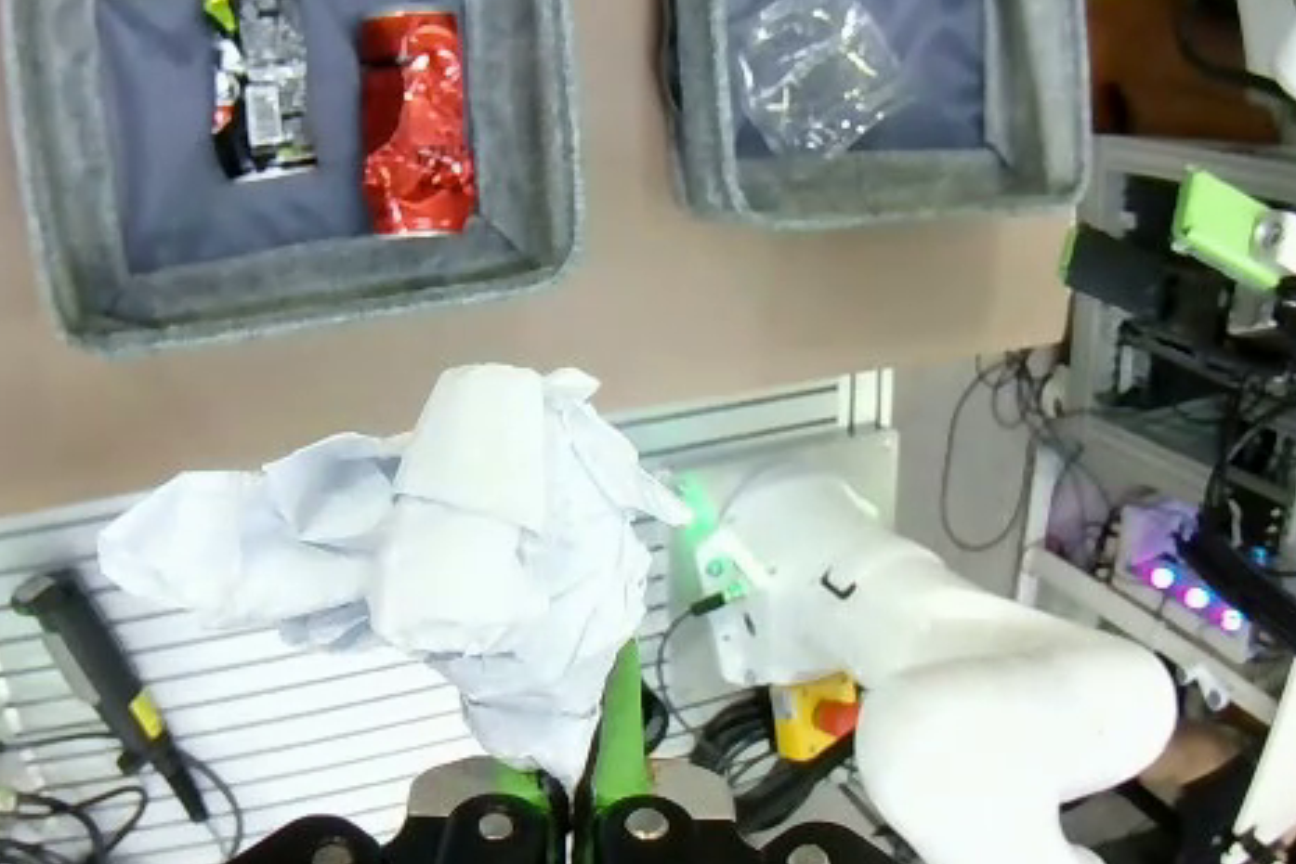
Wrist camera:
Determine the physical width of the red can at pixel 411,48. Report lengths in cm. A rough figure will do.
About 5 cm, judging by the image.
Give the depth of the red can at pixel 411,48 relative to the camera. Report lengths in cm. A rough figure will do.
Roughly 50 cm.
